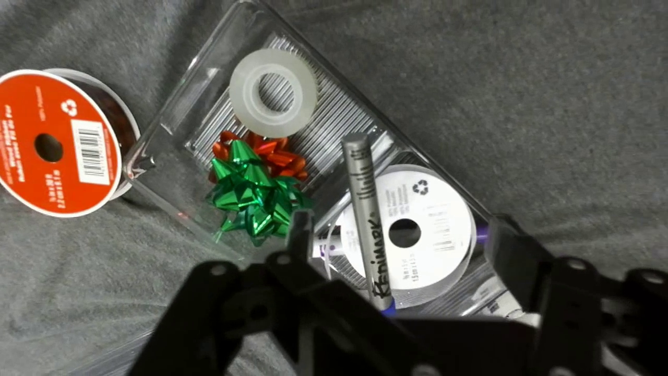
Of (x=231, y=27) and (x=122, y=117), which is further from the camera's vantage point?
(x=122, y=117)

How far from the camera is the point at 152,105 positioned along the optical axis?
0.261 m

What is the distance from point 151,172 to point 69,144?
52 mm

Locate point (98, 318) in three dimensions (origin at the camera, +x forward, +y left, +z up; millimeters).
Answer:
(336, 206, -113)

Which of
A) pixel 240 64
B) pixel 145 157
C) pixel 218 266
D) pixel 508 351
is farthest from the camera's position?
pixel 145 157

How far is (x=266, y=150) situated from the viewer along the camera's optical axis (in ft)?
0.819

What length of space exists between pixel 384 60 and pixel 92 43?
0.619 feet

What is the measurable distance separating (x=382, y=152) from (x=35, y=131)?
22.6 cm

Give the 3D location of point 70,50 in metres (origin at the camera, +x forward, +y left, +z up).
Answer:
(0.252, 0.173, 0.091)

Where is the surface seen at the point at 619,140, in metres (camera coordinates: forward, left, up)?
(0.242, -0.181, 0.031)

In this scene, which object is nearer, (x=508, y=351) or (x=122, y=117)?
(x=508, y=351)

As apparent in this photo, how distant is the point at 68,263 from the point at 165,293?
83 mm

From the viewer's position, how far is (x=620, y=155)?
0.246 metres

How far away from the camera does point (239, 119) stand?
0.799ft

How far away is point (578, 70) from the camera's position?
0.229 m

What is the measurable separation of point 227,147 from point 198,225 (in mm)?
75

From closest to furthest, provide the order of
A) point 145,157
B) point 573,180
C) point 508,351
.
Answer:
point 508,351, point 573,180, point 145,157

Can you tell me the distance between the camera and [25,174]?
0.260 meters

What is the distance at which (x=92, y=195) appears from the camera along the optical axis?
10.23 inches

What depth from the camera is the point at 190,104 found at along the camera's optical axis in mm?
258

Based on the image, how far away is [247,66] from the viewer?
9.22 inches

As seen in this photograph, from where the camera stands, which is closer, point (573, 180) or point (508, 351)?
point (508, 351)

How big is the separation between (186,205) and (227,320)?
0.655 feet
